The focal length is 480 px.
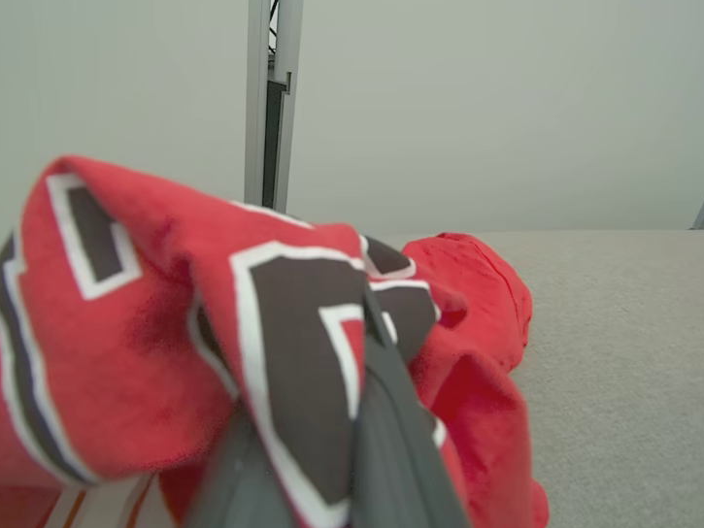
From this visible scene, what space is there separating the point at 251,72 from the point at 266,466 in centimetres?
72.3

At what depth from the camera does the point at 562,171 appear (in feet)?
3.270

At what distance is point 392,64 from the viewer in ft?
2.490

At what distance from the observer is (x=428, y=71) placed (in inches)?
30.90

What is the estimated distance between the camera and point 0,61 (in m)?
0.577

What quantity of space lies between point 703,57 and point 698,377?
904mm

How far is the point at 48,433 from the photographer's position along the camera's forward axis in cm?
6.0

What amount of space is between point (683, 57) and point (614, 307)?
0.793 meters

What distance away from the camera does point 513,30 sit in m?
0.797

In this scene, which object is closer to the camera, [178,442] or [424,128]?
[178,442]

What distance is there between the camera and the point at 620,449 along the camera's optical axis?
30.3cm

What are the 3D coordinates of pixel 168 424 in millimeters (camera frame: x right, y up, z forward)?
(-25, -22, 65)

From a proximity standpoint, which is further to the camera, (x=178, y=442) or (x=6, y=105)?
(x=6, y=105)

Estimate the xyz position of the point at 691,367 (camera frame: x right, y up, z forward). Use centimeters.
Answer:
(26.8, -8.2, 38.5)

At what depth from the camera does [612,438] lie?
312mm

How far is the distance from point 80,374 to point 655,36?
1131mm

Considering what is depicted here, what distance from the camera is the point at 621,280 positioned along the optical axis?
0.505 meters

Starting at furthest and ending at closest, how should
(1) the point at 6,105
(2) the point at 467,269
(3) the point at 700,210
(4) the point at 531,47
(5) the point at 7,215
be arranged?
(3) the point at 700,210 → (4) the point at 531,47 → (5) the point at 7,215 → (1) the point at 6,105 → (2) the point at 467,269

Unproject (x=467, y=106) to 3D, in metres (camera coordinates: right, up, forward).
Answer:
(0.202, 0.280, 0.844)

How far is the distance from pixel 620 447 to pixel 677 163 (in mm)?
1041

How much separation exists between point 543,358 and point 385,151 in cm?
54.1

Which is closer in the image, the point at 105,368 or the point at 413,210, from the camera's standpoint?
the point at 105,368

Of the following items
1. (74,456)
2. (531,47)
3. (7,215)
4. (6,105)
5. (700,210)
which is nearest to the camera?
(74,456)
